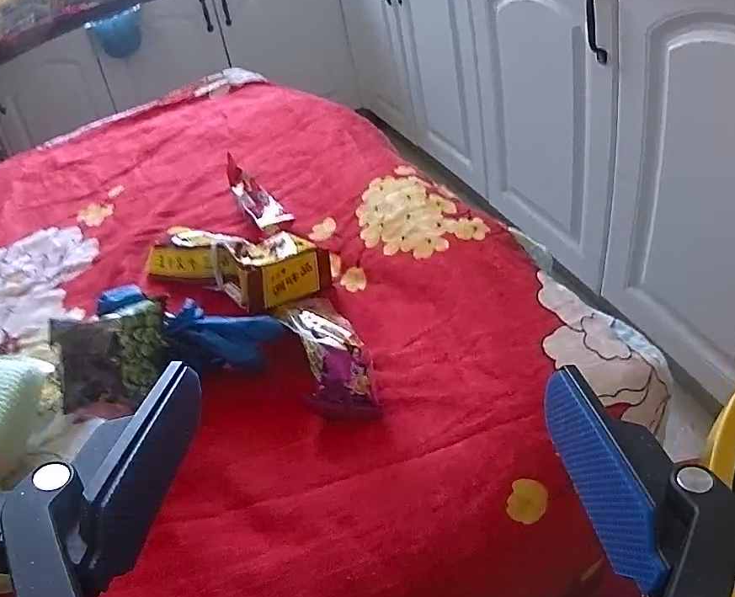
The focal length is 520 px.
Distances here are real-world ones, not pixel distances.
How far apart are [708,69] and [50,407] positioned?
2.233 ft

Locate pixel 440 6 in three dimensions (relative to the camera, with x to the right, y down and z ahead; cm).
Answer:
(15.9, -62.4, 97.8)

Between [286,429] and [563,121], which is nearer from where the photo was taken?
[286,429]

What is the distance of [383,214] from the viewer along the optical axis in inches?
12.18

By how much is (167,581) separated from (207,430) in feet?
0.243

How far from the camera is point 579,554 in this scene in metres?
0.189

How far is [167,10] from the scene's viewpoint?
134.3cm

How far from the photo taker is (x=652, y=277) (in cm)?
71.4

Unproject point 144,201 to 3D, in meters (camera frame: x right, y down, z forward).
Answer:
(-0.189, -0.078, 0.404)

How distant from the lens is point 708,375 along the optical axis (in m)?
0.652

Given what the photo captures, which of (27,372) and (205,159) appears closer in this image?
(27,372)

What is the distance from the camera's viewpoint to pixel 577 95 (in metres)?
0.711

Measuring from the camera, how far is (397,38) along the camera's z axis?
4.145 ft

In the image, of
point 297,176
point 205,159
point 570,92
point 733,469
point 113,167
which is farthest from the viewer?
point 570,92

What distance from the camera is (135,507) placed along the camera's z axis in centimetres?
8.2

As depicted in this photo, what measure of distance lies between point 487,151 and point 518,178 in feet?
0.368

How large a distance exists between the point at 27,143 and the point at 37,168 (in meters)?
1.178

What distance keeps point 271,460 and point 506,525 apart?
97 millimetres

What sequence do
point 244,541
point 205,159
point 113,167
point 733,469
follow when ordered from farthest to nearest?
point 113,167 → point 205,159 → point 733,469 → point 244,541

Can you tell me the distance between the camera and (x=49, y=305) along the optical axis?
1.022 feet

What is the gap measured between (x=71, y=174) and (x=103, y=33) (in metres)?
1.096

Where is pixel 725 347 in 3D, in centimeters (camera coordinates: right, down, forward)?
(50.0, 8.4, 60.0)

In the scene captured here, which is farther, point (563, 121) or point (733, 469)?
point (563, 121)
